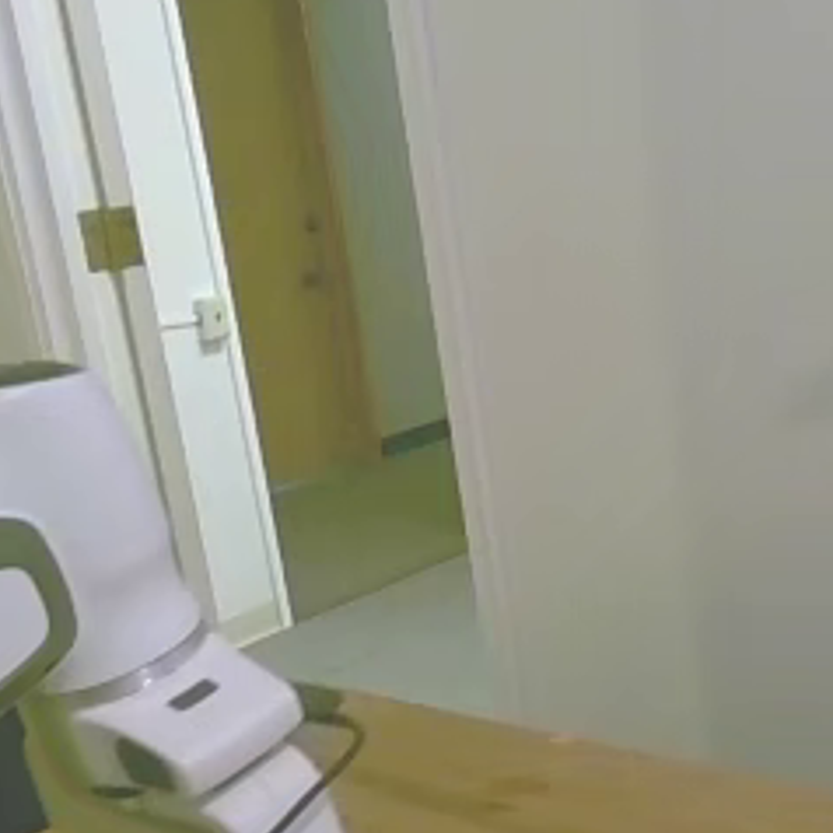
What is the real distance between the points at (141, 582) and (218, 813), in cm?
10.2
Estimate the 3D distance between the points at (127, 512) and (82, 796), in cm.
17.5
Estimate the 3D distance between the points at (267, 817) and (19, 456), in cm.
17.5
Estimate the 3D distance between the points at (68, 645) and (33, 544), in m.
0.04
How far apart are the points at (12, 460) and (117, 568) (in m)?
0.06
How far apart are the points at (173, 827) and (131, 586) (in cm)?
11.7
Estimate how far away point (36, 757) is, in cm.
68.0
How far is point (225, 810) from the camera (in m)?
0.56
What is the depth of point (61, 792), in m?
0.68
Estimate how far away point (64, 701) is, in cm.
57.6
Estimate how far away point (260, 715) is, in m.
0.57
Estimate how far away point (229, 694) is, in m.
0.58
